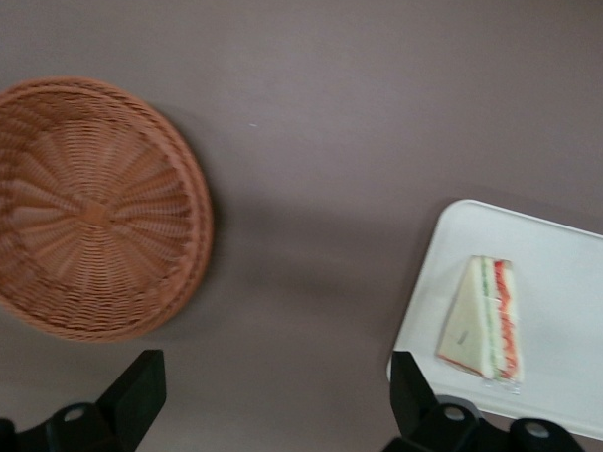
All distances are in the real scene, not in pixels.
distance from the spot at (333, 276) to the spot at (319, 251) is roughly 1.4 inches
Measured from the camera, the spot at (319, 251) is 18.8 inches away.
In this image, the depth of the spot at (548, 243) is roughly 18.2 inches.
The estimated distance from the spot at (548, 243) to the spot at (248, 199) is 14.6 inches.
In camera coordinates, the spot at (195, 337) has a depth of 19.9 inches.
